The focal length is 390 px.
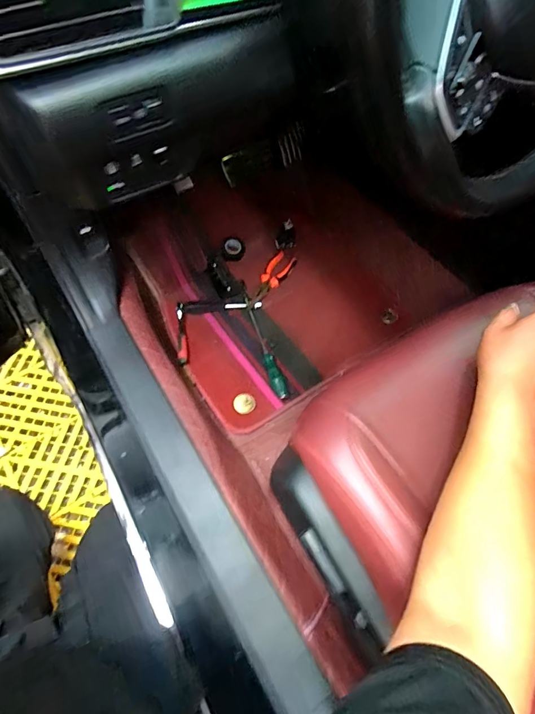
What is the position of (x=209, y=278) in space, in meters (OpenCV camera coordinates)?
(-0.132, -0.178, 0.898)

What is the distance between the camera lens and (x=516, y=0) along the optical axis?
0.258 m

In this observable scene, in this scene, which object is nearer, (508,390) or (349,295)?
(508,390)

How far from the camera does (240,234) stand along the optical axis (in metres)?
0.928

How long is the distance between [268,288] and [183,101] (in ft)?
1.905

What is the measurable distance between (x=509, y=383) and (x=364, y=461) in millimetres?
170

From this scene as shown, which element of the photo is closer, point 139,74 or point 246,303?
point 139,74

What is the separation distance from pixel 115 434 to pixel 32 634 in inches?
16.52

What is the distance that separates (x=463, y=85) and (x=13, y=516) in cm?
82.5

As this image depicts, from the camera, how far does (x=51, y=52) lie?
262 millimetres

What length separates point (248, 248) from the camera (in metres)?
0.941

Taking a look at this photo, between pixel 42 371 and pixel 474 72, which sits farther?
pixel 42 371

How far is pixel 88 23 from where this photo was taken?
26.6 cm

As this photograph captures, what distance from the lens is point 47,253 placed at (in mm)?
642

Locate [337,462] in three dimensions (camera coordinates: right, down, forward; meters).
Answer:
(0.080, 0.121, 0.451)

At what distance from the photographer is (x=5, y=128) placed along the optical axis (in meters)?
0.514

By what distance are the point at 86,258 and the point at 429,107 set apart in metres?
0.574

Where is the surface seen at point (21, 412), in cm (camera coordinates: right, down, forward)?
(-63.7, 14.4, 102.0)

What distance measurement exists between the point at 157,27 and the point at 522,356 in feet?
1.441

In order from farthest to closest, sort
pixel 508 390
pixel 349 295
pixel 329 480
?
pixel 349 295, pixel 329 480, pixel 508 390

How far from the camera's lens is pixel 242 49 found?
1.068 feet

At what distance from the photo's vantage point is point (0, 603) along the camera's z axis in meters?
0.570

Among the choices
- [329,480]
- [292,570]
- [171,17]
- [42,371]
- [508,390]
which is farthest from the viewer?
[42,371]
